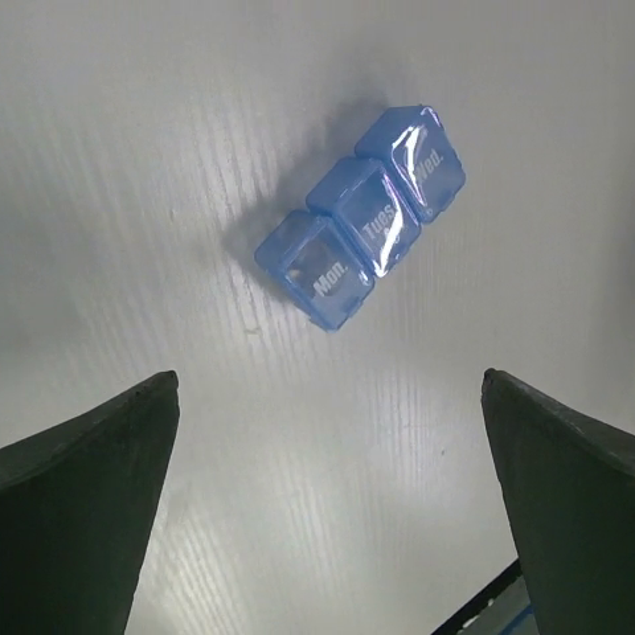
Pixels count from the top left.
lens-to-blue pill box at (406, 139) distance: 18.4 centimetres
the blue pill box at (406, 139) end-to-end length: 4.2 centimetres
